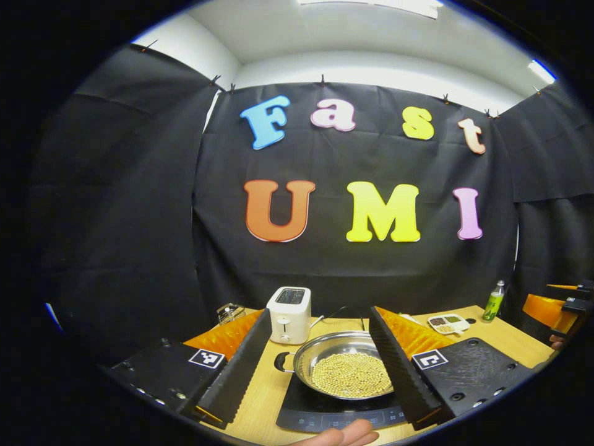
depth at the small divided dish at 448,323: 476 mm
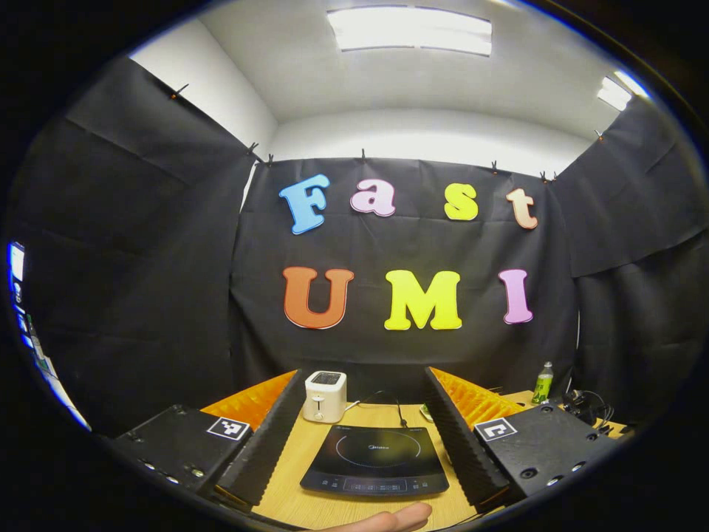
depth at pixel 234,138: 1009 mm
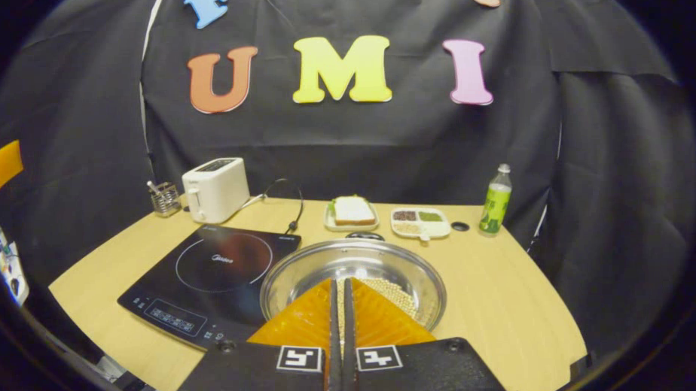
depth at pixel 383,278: 429 mm
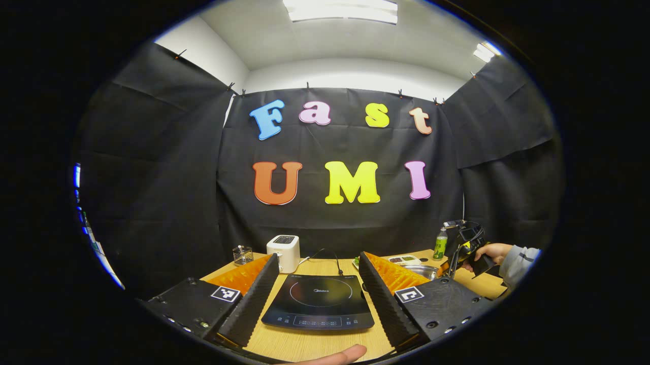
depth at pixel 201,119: 747 mm
